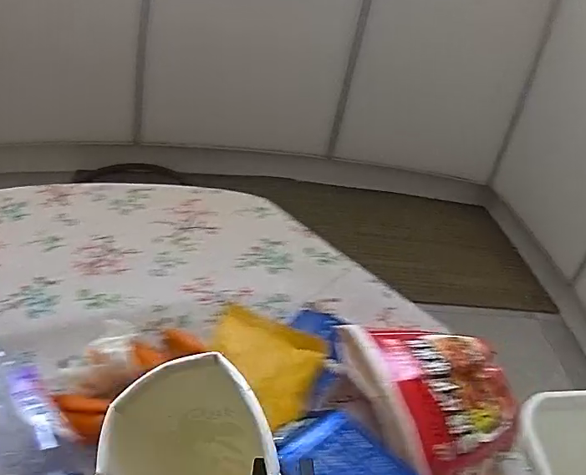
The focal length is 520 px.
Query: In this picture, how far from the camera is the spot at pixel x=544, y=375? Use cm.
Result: ~78 centimeters
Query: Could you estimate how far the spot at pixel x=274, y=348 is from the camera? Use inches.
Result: ~13 inches
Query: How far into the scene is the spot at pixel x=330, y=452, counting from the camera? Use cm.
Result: ~25 centimeters
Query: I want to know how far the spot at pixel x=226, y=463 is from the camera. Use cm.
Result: ~12 centimeters
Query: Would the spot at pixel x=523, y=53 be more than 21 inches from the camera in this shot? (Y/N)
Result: Y
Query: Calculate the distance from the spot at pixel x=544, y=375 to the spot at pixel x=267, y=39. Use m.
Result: ~0.78 meters
